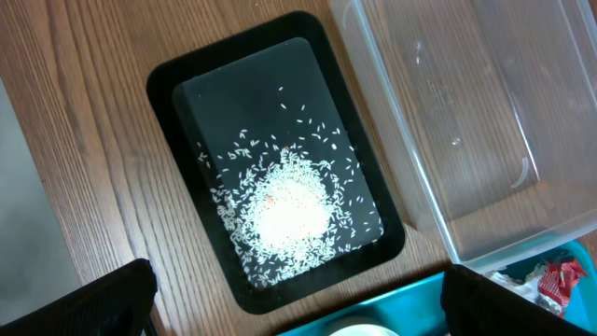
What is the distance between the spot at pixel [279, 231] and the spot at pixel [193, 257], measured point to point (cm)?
10.2 cm
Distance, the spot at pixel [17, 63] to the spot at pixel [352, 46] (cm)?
36.7 cm
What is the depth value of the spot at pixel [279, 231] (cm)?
34.2 cm
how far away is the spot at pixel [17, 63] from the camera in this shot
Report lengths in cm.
32.8 cm
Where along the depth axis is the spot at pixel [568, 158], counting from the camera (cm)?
34.8 cm
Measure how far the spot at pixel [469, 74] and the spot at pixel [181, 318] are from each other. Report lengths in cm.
43.6 cm
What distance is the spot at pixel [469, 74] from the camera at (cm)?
35.2 cm
